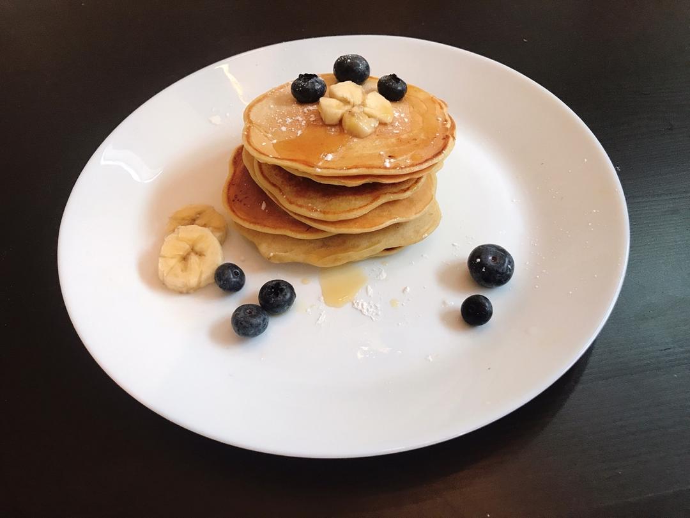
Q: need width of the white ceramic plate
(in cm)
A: 24.9 cm.
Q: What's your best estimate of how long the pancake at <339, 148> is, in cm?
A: 9.3 cm.
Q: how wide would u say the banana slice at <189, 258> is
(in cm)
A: 3.2 cm.
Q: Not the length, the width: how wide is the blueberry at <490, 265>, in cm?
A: 2.0 cm.
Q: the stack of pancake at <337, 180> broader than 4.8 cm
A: Yes.
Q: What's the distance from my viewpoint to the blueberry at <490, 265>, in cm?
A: 32.2 cm.
